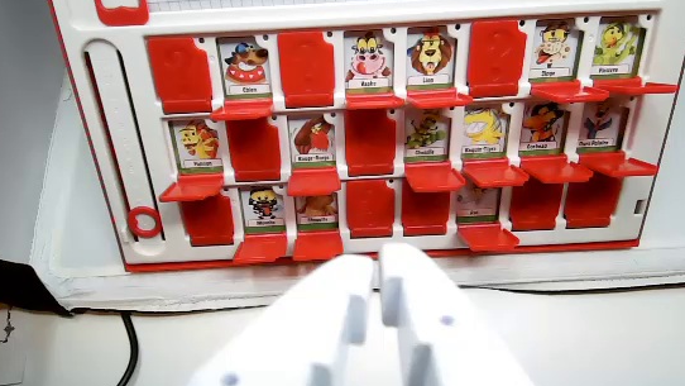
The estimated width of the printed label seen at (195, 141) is 2.5 cm.
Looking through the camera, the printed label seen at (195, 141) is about 24.6 cm away.
